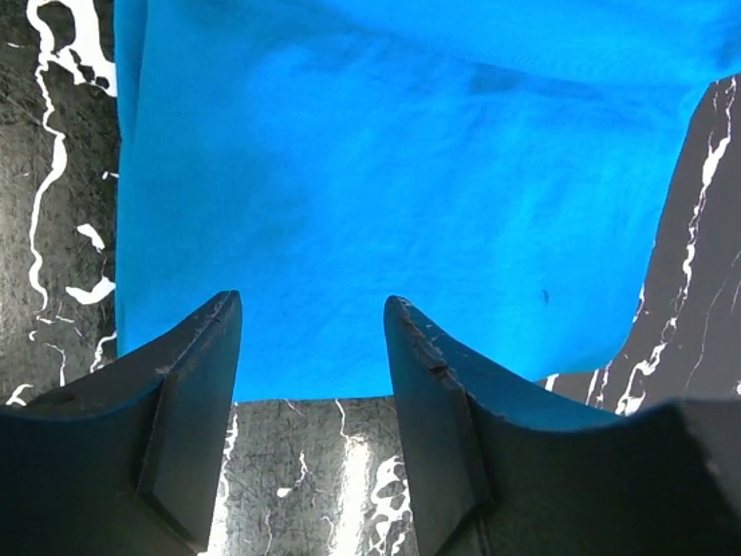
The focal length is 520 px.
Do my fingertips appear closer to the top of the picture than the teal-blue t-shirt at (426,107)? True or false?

False

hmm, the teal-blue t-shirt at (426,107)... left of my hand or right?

right

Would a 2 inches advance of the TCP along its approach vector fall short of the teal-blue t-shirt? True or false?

True

